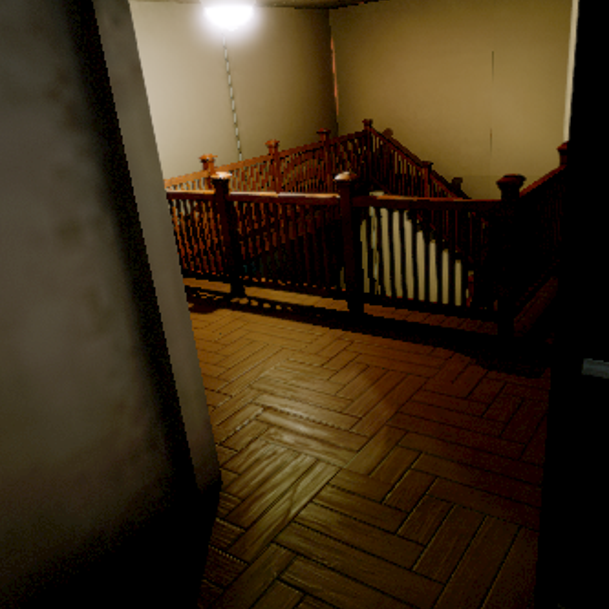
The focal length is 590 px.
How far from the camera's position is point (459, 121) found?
32.0ft

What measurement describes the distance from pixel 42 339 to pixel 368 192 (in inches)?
309

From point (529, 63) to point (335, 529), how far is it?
8.49 meters

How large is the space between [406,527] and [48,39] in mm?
2223

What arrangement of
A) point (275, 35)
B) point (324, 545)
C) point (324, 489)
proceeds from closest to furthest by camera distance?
1. point (324, 545)
2. point (324, 489)
3. point (275, 35)

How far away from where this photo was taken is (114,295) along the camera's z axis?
2257 mm

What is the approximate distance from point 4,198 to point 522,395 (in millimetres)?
2713

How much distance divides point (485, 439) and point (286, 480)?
1025 millimetres

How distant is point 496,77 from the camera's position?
9187 mm

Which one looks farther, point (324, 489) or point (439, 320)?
point (439, 320)

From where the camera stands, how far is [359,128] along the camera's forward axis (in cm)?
1086

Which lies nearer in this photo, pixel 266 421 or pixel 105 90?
pixel 105 90

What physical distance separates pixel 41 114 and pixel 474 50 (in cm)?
874

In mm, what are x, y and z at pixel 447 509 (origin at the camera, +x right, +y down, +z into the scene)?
(618, 888, 2468)

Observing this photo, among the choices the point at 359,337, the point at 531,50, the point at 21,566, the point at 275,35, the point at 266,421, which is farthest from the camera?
the point at 275,35

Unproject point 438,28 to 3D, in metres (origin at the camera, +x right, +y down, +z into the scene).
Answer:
(2.12, -4.33, 9.46)

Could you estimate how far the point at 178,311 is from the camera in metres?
2.44

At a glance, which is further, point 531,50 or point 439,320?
point 531,50

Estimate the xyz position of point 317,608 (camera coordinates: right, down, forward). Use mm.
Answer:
(49, 1102, 2060)

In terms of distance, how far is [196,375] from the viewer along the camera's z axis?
257 cm

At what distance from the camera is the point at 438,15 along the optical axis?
370 inches

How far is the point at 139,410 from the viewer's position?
2.42 m

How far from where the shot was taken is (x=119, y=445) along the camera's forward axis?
7.74 feet
